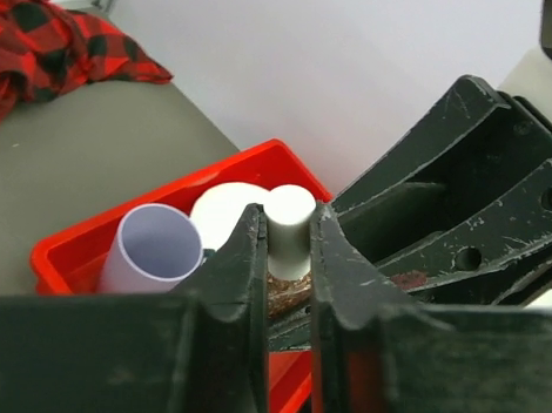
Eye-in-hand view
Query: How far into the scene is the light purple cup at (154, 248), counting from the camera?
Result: 50.4 centimeters
